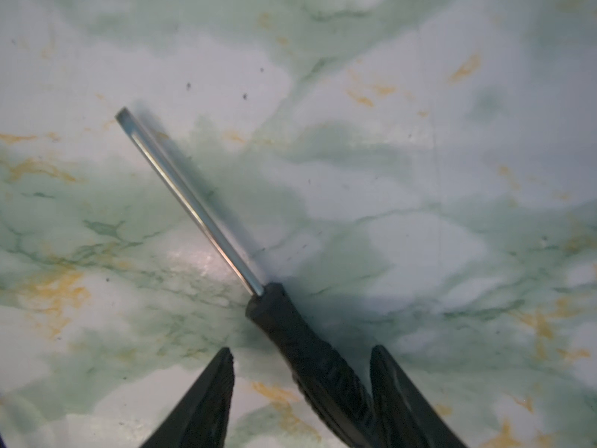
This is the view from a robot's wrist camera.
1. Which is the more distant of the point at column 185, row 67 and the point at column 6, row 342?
the point at column 6, row 342
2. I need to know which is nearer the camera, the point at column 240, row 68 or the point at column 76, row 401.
the point at column 240, row 68
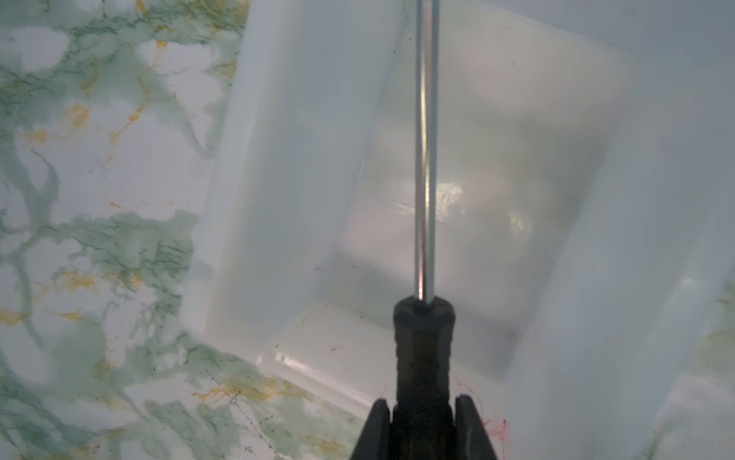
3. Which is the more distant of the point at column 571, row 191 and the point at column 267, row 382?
the point at column 267, row 382
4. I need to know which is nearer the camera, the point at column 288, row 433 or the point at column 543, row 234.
the point at column 543, row 234
